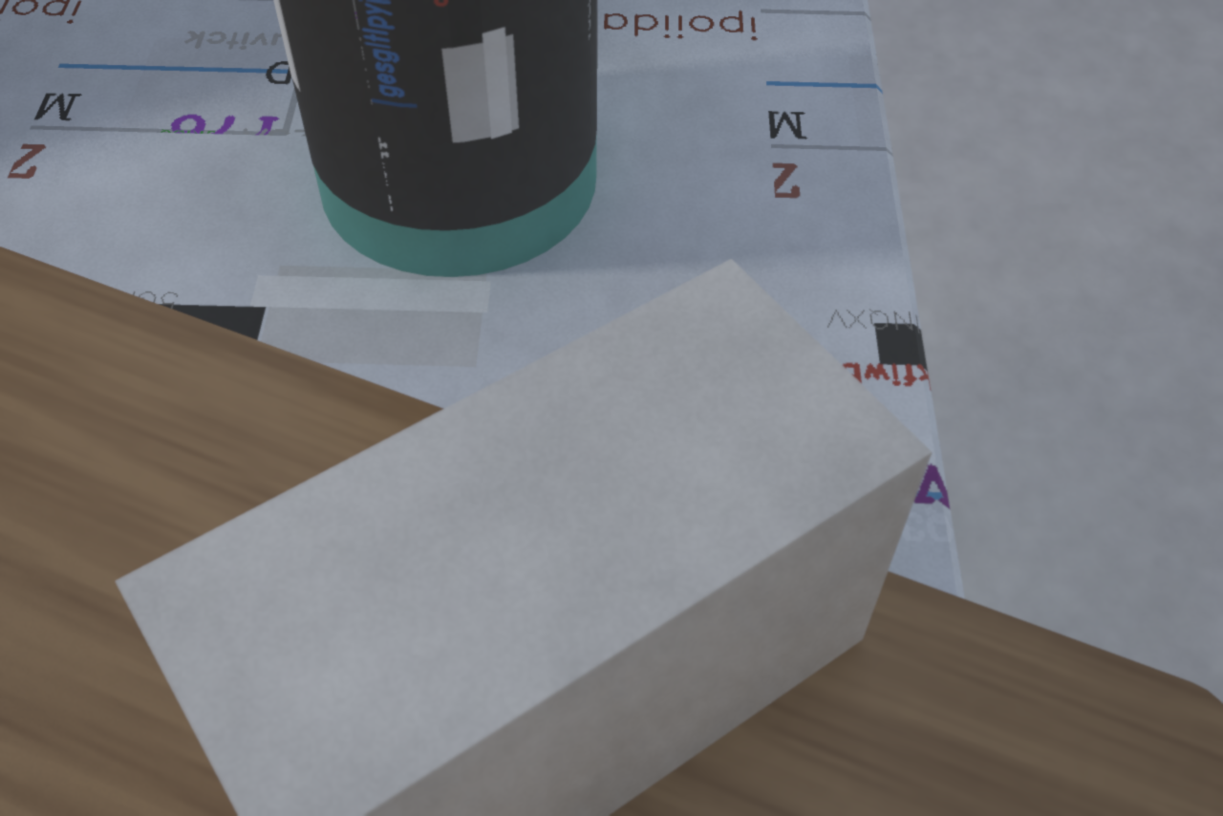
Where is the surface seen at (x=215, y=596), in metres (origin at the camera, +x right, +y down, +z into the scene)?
(-0.054, 0.025, 0.170)

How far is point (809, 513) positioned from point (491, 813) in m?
0.062

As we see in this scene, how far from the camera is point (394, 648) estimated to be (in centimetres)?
16.5

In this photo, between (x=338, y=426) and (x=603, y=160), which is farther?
(x=603, y=160)

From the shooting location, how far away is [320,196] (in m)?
0.297

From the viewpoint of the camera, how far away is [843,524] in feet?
0.603

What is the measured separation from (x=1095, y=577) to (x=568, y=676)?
108.9 cm

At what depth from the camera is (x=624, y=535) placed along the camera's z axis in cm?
17.6

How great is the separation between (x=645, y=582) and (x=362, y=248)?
5.80 inches

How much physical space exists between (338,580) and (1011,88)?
1.555 metres

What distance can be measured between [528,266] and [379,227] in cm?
3.5

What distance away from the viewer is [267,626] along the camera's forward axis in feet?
0.548

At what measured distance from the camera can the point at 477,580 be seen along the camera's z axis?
0.172 metres

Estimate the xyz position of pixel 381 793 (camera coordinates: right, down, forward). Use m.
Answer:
(-0.028, 0.047, 0.154)

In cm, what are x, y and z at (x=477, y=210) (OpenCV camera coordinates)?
(-2.9, -4.3, 27.3)

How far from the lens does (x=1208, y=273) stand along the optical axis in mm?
1380

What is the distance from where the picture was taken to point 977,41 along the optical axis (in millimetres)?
1625

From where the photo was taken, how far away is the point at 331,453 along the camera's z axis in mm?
258

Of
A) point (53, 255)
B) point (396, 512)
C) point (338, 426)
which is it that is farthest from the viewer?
point (53, 255)

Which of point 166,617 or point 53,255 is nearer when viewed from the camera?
point 166,617

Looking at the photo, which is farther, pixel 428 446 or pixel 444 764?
pixel 428 446

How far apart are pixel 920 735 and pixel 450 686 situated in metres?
0.099

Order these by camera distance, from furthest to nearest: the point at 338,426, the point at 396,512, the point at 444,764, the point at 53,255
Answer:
the point at 53,255
the point at 338,426
the point at 396,512
the point at 444,764
